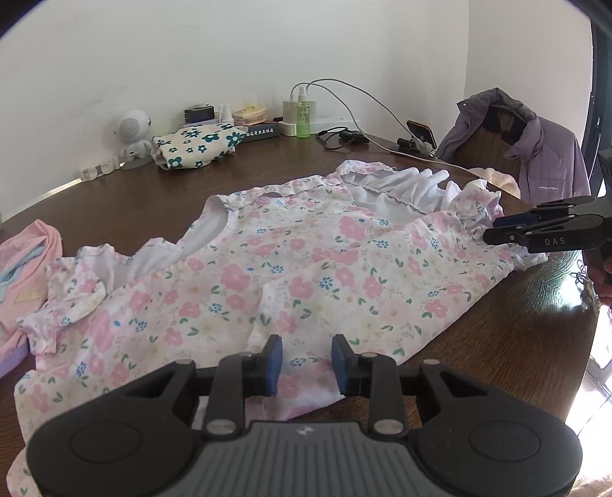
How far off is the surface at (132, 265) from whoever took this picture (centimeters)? Depth: 21.1 cm.
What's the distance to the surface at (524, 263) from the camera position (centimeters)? Depth: 23.0 cm.
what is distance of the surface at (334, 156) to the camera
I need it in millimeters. Roughly 482 mm.
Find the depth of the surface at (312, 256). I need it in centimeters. Close to 23.6 cm.
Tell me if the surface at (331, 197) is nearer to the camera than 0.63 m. Yes
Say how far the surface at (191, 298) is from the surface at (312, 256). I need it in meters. 0.103 m
